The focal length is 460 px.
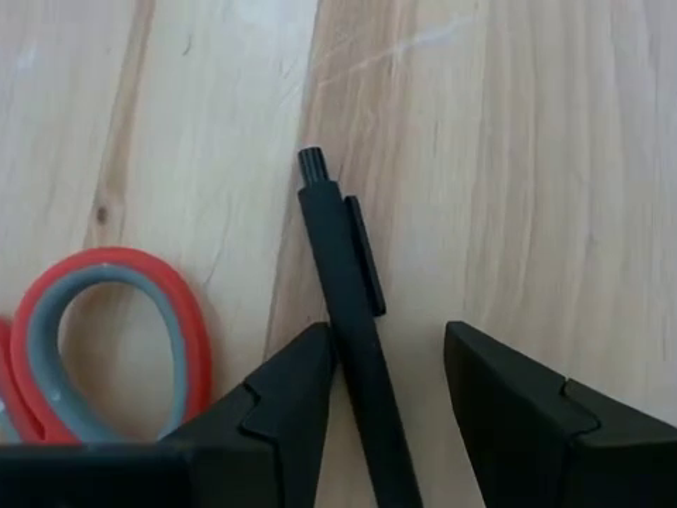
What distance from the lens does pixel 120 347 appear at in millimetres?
94

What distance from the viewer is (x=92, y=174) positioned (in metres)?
0.092

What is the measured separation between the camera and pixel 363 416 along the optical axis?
3.43 inches

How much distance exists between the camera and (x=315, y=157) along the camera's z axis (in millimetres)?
91

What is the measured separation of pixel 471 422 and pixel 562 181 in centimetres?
5.0

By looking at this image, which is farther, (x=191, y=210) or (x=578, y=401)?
(x=191, y=210)

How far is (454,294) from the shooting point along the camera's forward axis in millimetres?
90

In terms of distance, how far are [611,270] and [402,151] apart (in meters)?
0.047

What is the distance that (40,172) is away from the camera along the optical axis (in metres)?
0.092

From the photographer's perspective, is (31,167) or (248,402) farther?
(31,167)

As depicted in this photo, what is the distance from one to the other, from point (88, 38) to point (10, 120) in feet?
0.076

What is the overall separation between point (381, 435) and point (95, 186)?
0.075 m

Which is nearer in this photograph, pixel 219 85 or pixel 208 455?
pixel 208 455

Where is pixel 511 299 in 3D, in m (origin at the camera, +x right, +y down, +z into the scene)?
(0.034, 0.009, 0.090)

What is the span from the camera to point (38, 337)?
87 millimetres

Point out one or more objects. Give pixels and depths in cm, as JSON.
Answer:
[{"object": "red-handled scissors", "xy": [68, 339], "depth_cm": 9.4}, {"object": "black pen", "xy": [350, 305], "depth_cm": 8.8}]

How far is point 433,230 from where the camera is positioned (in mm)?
90

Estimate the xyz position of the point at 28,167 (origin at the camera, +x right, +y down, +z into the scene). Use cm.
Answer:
(-6.3, -1.8, 9.3)
